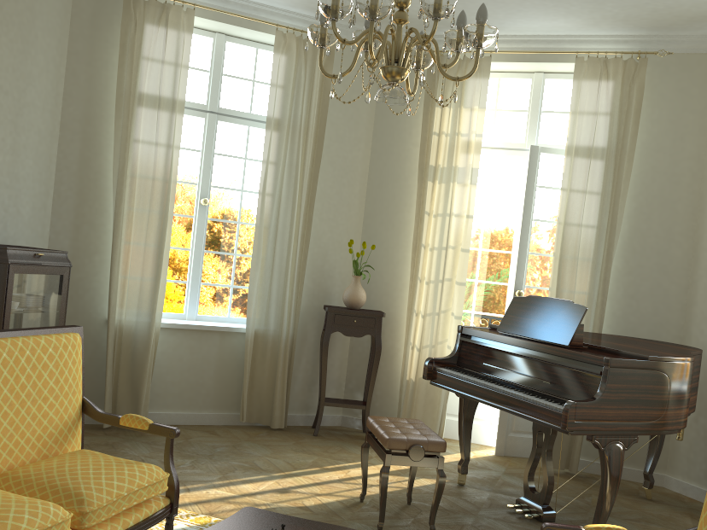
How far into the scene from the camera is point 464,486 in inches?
216

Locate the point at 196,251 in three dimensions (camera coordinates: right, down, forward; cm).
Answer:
(-138, -12, 665)

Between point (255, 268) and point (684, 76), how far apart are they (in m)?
3.82

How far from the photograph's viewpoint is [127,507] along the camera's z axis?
2.96 meters

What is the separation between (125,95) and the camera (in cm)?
586

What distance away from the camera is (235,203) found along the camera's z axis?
22.4 feet

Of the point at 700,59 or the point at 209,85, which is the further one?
the point at 209,85

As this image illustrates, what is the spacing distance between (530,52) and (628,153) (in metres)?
1.17

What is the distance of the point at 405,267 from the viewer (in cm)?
688

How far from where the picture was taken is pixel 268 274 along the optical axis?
6502mm

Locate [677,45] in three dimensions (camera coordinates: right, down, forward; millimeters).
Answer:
(2594, -1756, 6143)

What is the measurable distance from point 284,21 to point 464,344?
10.5ft

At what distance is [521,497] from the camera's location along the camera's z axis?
504 cm

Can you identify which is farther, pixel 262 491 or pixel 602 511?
pixel 262 491

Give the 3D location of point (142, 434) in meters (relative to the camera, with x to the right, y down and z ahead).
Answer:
(-1.66, 1.33, 5.89)

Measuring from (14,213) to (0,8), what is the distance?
1.42 metres

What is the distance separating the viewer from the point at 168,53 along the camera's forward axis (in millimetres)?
6023

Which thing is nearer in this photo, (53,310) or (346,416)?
(53,310)

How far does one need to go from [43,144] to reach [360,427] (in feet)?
11.9

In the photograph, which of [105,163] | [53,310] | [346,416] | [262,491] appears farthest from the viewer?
[346,416]

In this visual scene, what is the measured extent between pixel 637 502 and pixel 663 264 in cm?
190

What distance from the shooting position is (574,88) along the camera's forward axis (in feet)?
20.6

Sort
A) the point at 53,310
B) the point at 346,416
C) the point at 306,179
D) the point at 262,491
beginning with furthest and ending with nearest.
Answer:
the point at 346,416 → the point at 306,179 → the point at 53,310 → the point at 262,491
